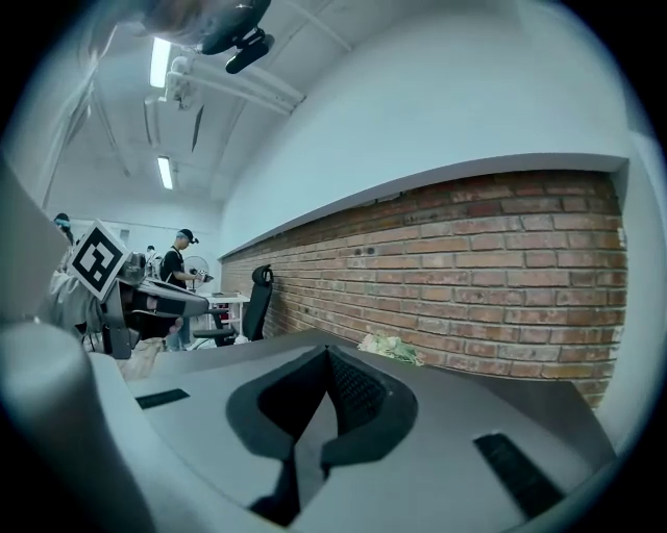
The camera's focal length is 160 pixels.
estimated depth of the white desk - 1522 millimetres
